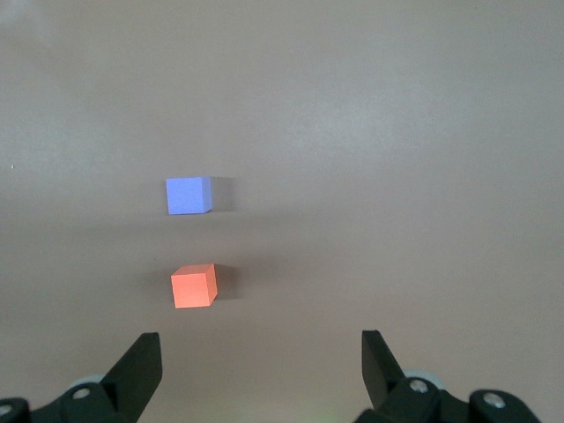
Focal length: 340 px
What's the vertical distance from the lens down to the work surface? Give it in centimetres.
Approximately 61.7 cm.
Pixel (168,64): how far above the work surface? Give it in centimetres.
Approximately 0.0 cm.
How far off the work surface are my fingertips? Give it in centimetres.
Approximately 46.5 cm.
